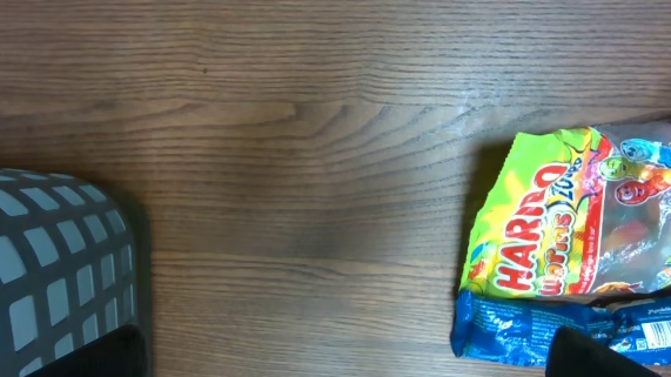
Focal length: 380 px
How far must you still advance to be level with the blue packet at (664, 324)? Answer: Around 5.2 inches.
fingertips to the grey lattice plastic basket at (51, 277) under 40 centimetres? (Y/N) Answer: Y.
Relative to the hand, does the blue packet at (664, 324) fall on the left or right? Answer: Right.
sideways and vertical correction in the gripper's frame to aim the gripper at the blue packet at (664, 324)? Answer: 8.9 inches right and 4.5 inches down.
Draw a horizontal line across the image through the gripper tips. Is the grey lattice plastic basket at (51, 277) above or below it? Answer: Above.
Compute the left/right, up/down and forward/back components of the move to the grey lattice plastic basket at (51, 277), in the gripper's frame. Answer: 5.9 inches left, 1.7 inches down and 3.5 inches forward.
